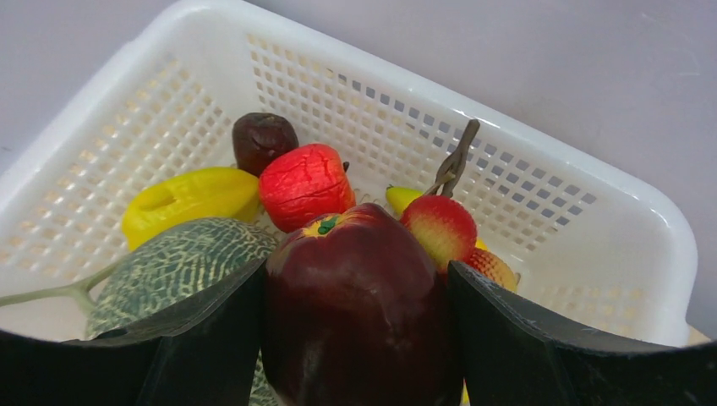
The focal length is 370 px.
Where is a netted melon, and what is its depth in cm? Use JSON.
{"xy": [169, 266], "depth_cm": 16.8}
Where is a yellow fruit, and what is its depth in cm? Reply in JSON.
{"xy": [190, 199], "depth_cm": 24.5}
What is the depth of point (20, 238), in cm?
21.2
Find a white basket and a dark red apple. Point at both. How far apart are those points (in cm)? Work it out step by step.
White basket: pixel (592, 211), depth ≈ 21.5 cm
Dark red apple: pixel (355, 330), depth ≈ 10.7 cm
Offset in the image plane ≈ 14.1 cm
Depth offset = 21.5 − 10.7 = 10.8 cm
Straight-line distance = √(offset in the image plane² + depth offset²) = √(14.1² + 10.8²) = 17.8 cm
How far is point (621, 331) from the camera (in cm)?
19.1
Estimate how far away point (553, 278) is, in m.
0.259
